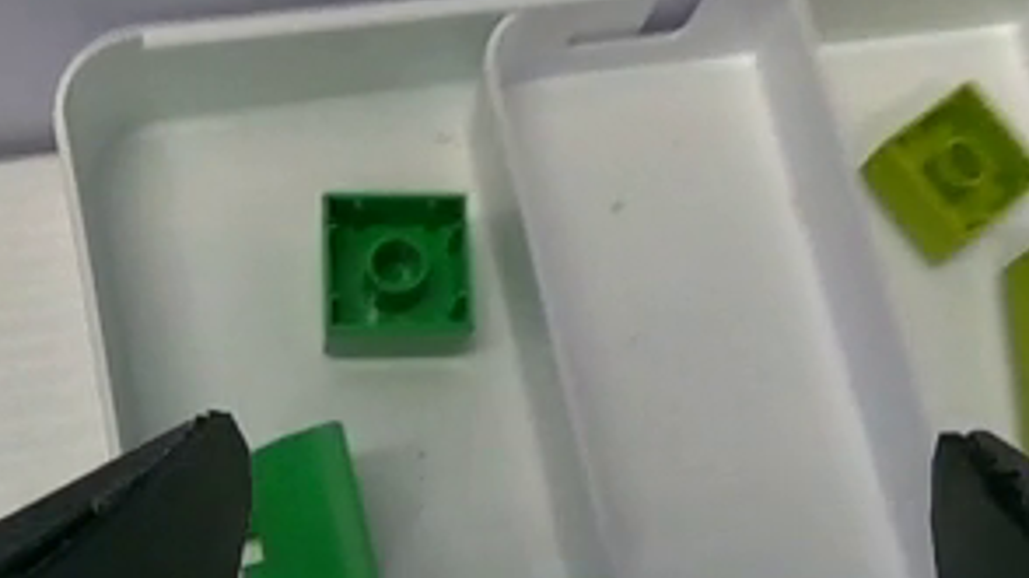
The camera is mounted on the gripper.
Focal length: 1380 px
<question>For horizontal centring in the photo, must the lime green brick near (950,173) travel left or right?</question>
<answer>Left</answer>
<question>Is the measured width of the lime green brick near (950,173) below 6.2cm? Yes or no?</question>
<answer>Yes</answer>
